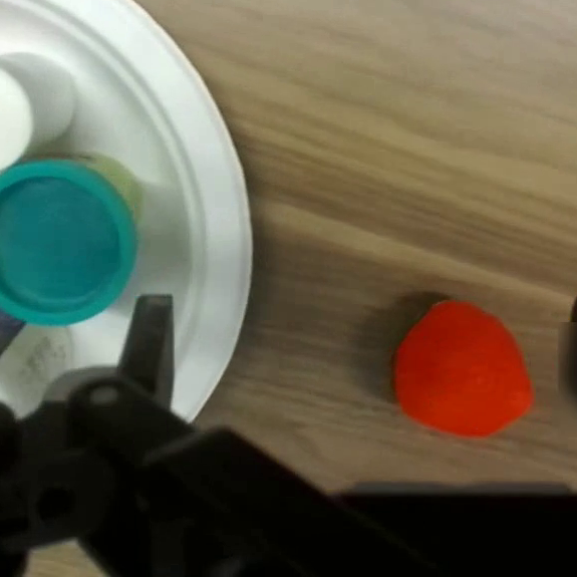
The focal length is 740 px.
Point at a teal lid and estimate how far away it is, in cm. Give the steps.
Location: (50, 242)
Edge pixels: (51, 160), (51, 324)
Apparent size = 324 − 160 = 164 px
True size ≈ 5.0 cm
Distance from the camera = focal length × true size ÷ apparent size = 740 × 5.0 ÷ 164 = 22.6 cm
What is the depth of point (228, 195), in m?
0.249
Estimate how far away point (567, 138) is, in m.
0.258
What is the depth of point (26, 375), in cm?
23.8
